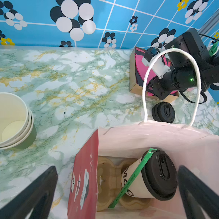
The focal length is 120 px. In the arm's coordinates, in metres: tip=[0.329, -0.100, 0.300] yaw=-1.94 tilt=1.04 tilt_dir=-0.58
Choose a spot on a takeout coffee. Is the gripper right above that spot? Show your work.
Takeout coffee: pixel (140, 182)
Spot straight below the gripper: (79, 177)
Error right in the picture ≈ 0.106 m
Error up in the picture ≈ -0.008 m
Picture right, in the arm's axes = (cos(yaw), sin(yaw)) = (cos(-1.94), sin(-1.94)) = (-0.361, -0.933)
Picture up, in the arm's axes = (-sin(yaw), cos(yaw)) = (0.933, -0.361)
Move = error right * picture right + error up * picture up = 0.106 * (-0.361, -0.933) + (-0.008) * (0.933, -0.361) = (-0.046, -0.096) m
Target = tip + move = (0.329, -0.100) + (-0.046, -0.096) = (0.283, -0.196) m
Length of the move = sqrt((-0.046)^2 + (-0.096)^2) = 0.106 m
Lined up (within 0.02 m)? 0.106 >= 0.02, so no
